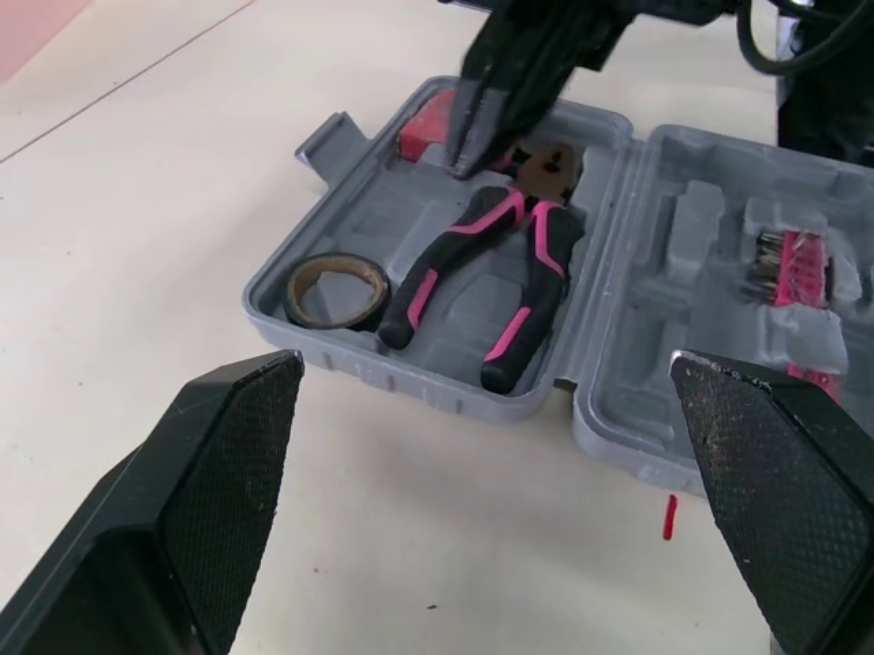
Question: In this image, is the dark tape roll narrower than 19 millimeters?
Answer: no

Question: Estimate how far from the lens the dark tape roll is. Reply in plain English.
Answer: 224 millimeters.

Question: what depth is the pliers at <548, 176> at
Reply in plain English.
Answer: Around 263 millimeters.

